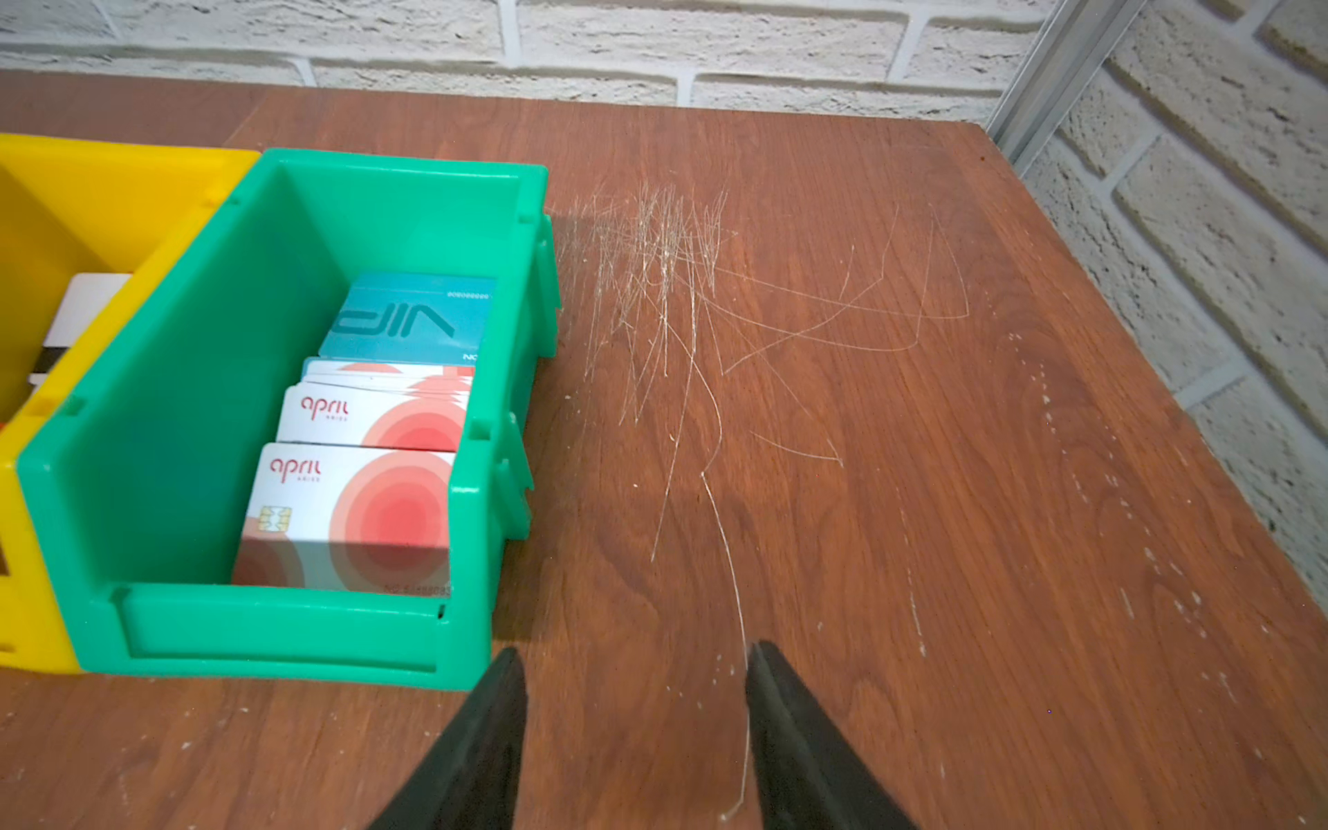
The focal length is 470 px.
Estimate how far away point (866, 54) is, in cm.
37.3
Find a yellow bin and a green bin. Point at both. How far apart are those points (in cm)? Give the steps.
Yellow bin: at (99, 205), depth: about 21.0 cm
Green bin: at (135, 468), depth: about 13.5 cm
Difference across the image: about 14.2 cm
Depth difference = 21.0 - 13.5 = 7.5 cm
Total distance = sqrt(difference across the image^2 + depth difference^2) = sqrt(14.2^2 + 7.5^2) = 16.1 cm
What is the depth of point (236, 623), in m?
0.130
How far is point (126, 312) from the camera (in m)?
0.151
